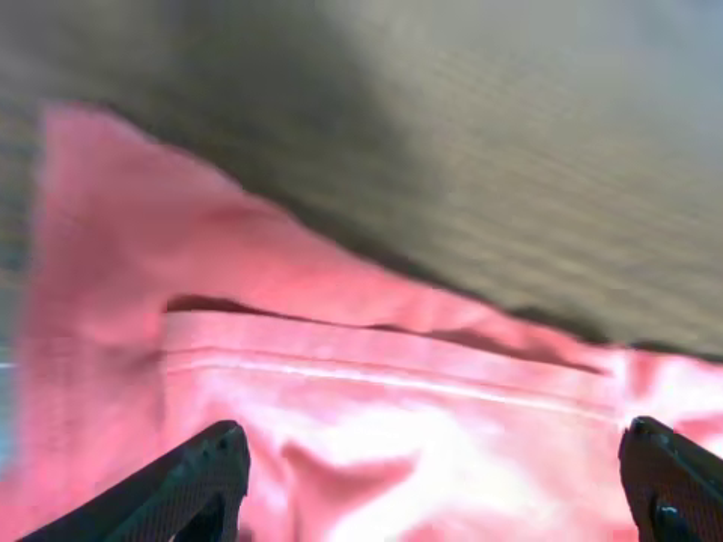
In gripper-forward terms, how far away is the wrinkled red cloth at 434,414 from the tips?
8.0 centimetres.
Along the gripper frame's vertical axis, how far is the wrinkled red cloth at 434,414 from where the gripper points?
6.6 centimetres down.
